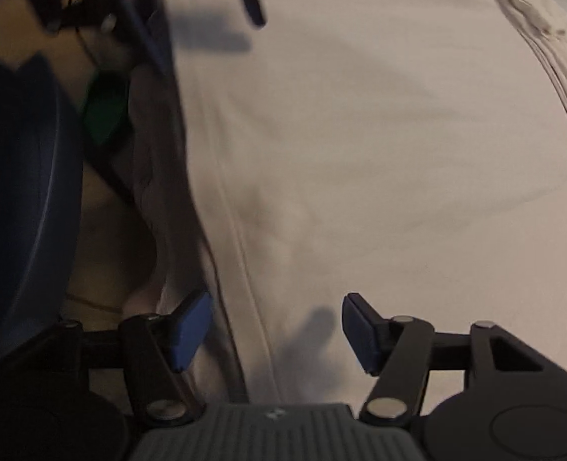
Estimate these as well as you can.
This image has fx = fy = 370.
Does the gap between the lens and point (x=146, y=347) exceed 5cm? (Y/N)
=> Y.
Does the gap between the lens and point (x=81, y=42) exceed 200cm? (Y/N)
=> N.
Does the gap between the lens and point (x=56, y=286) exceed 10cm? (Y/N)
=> Y.
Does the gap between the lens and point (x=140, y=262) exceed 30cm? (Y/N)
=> Y.
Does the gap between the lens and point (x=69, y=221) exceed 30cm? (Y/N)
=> N.
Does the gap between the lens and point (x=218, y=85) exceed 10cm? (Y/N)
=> Y.
